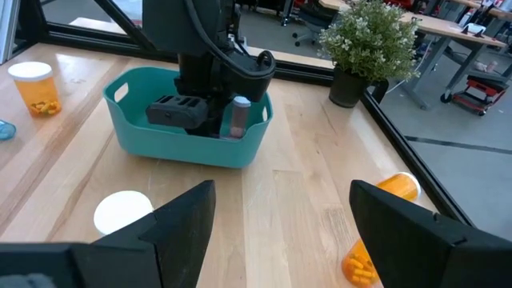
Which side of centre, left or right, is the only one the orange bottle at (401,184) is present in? right
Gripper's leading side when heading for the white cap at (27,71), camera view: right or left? left
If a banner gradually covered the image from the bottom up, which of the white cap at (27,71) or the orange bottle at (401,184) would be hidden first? the orange bottle
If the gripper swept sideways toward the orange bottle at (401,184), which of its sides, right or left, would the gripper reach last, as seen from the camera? right
